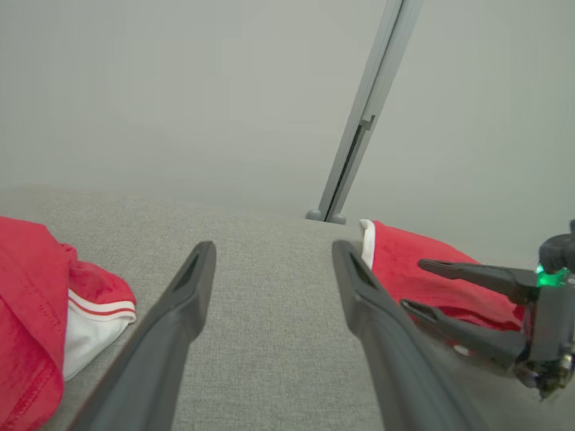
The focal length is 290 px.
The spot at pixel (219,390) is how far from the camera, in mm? 183 millimeters.
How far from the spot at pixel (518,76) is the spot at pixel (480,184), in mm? 269 millimeters.
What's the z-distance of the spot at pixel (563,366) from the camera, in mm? 172 millimeters.
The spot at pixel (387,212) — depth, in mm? 824 millimeters.
